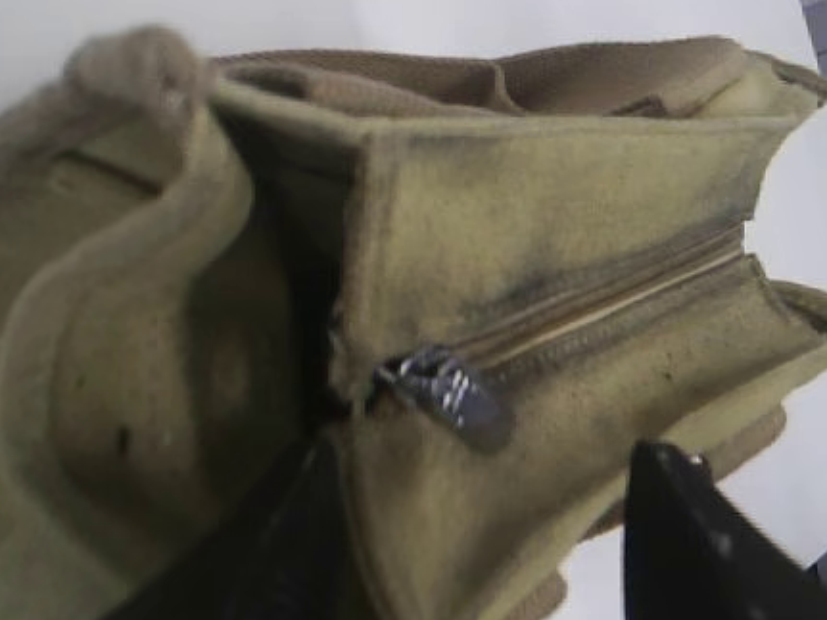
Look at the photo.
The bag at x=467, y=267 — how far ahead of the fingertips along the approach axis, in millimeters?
28 mm in the pointing direction.

